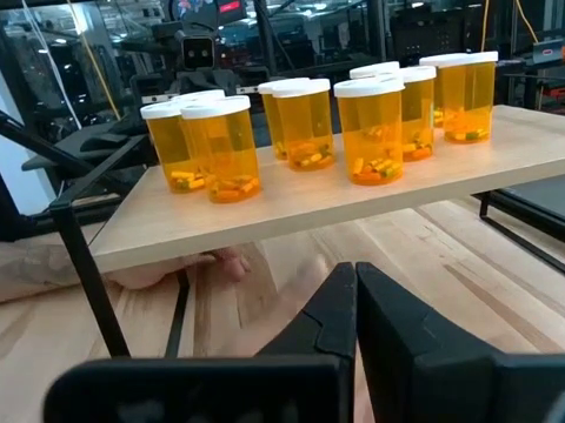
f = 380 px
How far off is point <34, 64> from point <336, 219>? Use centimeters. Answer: Straight line: 409.1 centimeters.
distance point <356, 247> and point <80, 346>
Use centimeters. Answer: Looks like 30.9 centimeters.
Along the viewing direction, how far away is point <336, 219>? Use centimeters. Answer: About 23.4 centimeters from the camera.
